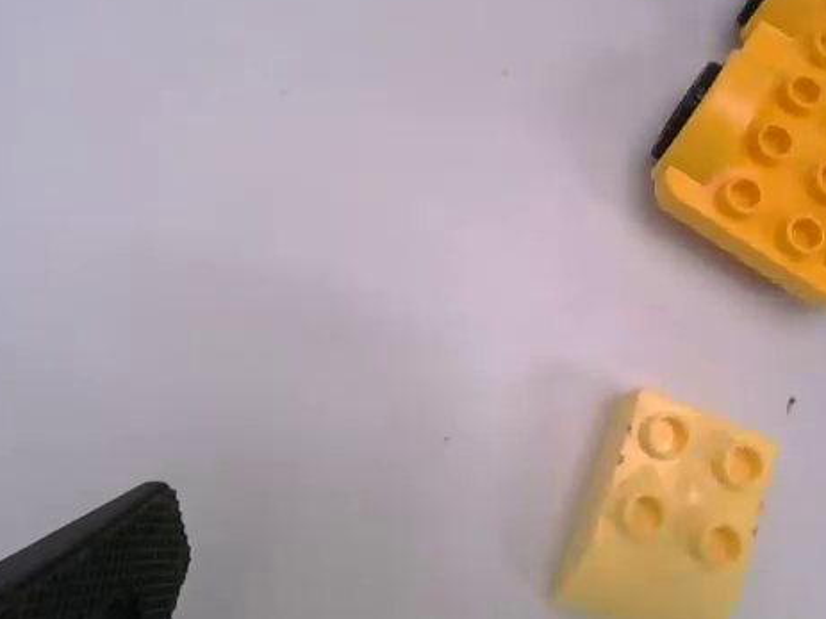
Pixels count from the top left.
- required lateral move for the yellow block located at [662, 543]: Right.
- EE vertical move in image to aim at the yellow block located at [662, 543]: Down.
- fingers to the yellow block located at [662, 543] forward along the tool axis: 2.8 centimetres.
